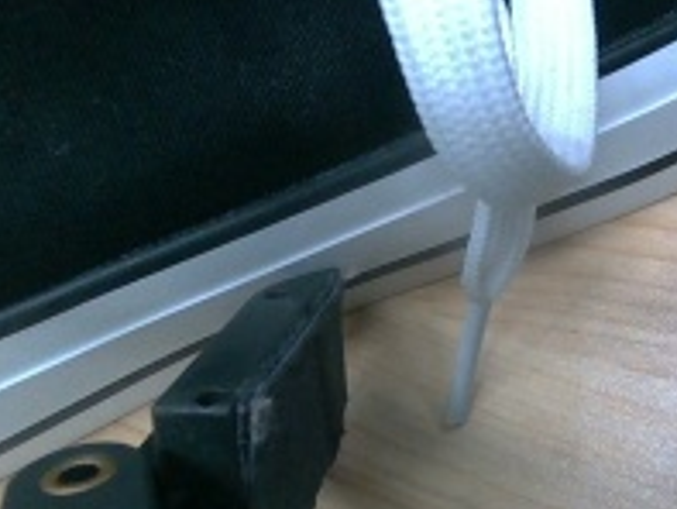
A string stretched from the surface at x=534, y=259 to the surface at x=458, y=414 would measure 3.0 cm.
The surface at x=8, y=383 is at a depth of 10.6 cm.
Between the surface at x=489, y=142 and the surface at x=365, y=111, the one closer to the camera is the surface at x=489, y=142.
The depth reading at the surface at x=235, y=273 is 10.4 cm.
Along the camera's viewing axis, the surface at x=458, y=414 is 10.7 cm out.
